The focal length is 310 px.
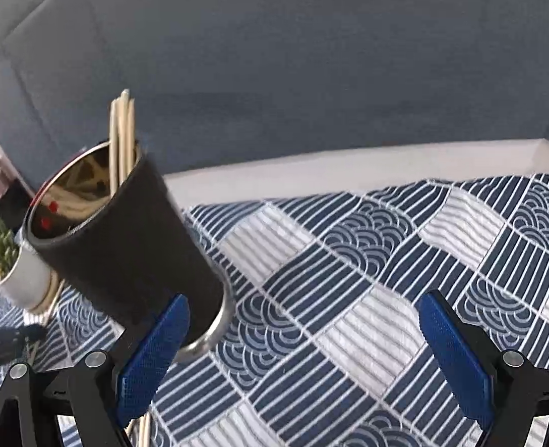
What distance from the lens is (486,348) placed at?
0.226 ft

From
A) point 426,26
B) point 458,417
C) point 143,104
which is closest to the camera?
point 458,417

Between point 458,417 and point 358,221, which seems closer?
point 458,417

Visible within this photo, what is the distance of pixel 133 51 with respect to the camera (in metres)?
0.285

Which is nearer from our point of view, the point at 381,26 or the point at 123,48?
the point at 381,26

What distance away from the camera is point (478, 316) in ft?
0.681

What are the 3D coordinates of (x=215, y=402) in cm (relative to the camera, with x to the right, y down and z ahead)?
(-5.1, 14.5, 21.9)

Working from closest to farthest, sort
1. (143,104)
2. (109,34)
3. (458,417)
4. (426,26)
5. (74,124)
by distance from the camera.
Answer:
(458,417) → (426,26) → (109,34) → (143,104) → (74,124)

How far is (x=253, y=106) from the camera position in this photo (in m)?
0.333

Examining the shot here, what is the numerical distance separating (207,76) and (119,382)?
31.5 cm

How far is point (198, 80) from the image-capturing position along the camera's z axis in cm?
31.2

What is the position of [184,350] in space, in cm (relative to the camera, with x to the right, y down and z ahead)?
(-7.9, 11.0, 24.6)

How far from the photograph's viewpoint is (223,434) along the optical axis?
0.654 feet

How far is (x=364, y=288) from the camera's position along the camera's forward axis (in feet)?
0.840

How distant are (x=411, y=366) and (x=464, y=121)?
0.285 m

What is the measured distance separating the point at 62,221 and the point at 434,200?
348mm

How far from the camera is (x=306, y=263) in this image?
0.946ft

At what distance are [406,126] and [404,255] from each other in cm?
16.2

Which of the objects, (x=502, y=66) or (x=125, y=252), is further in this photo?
(x=502, y=66)

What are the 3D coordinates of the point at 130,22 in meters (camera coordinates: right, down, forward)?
(-0.162, -0.212, 0.257)

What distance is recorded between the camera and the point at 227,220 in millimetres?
348

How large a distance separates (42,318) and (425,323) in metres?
0.429

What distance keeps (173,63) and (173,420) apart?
350mm
